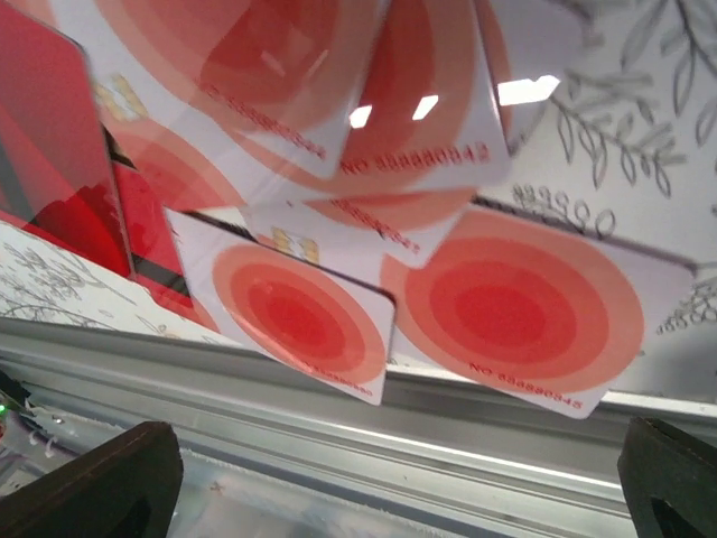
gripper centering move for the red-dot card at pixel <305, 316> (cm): 3 to the left, 1 up
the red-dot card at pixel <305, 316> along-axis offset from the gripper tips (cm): 4
